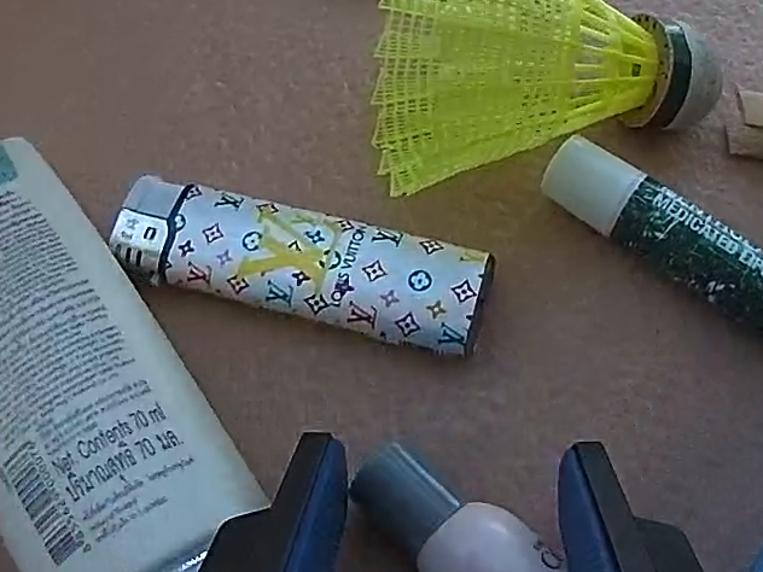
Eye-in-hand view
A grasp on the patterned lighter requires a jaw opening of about 22 mm.
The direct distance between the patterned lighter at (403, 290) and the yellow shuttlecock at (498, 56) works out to 48 mm.
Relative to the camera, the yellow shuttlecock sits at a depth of 129 mm.
